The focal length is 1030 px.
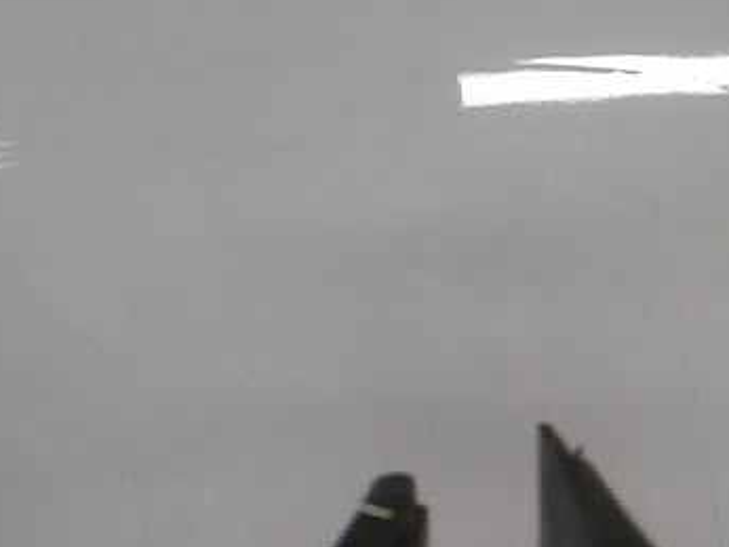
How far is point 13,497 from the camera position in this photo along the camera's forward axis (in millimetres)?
444

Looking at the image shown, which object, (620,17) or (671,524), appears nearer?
(620,17)

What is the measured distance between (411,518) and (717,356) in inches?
12.38

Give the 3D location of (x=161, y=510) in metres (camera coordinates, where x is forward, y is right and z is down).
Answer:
(0.434, -0.082, 0.096)

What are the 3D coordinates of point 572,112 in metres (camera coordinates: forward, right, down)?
(0.384, 0.078, -0.061)

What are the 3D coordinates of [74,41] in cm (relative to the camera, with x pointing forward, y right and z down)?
(41.7, -11.1, -9.0)

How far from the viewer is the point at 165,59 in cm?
41.1

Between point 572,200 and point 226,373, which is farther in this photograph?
point 226,373

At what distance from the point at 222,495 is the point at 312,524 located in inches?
1.51

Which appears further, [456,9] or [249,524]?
[249,524]

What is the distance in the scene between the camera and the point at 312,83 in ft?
1.32

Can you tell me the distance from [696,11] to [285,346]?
0.663 feet

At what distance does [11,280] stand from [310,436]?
5.28 inches

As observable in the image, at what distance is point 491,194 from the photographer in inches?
15.49

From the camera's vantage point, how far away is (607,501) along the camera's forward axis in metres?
0.10

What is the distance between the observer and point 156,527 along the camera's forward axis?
1.429ft

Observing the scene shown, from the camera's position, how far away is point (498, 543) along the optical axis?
414 millimetres

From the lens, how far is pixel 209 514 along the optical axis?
0.43m

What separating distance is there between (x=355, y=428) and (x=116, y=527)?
4.23 inches

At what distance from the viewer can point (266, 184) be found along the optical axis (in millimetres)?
409
